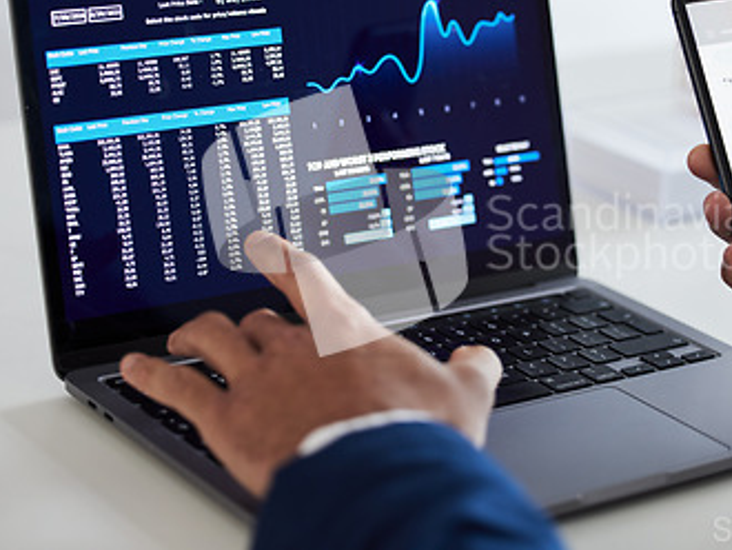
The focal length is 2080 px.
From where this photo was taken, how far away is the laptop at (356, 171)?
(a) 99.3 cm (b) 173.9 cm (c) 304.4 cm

(a) 99.3 cm

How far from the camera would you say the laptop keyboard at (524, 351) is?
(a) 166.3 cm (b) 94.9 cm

(b) 94.9 cm

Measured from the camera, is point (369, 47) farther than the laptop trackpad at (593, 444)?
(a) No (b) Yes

(b) Yes

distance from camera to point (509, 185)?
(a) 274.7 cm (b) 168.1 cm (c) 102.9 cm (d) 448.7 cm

(c) 102.9 cm

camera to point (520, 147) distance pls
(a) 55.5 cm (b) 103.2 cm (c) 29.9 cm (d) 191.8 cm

(b) 103.2 cm

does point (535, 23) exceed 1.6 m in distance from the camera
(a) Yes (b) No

(b) No

